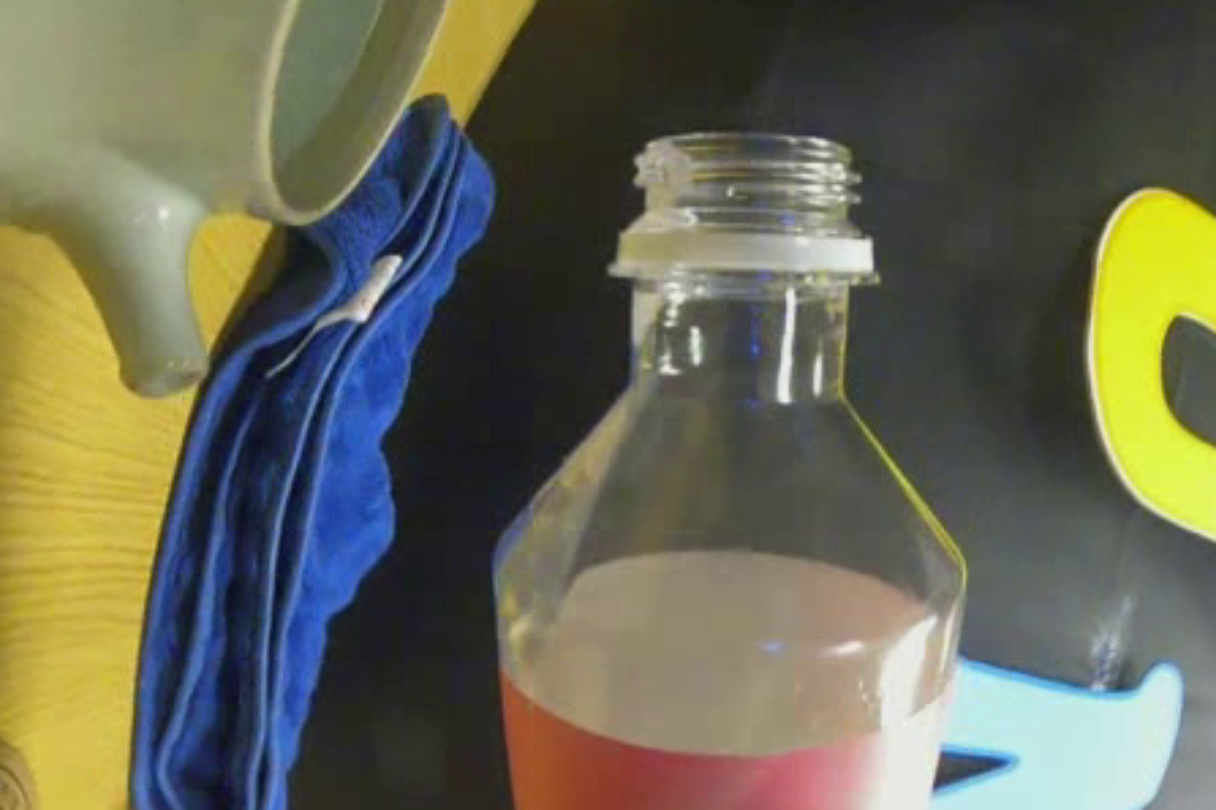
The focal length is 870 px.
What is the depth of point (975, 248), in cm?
54.8
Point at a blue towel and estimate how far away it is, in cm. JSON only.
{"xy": [278, 515], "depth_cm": 20.1}
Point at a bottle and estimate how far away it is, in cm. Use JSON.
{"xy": [724, 577], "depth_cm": 8.9}
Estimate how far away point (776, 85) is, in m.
0.54
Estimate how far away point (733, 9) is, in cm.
51.7
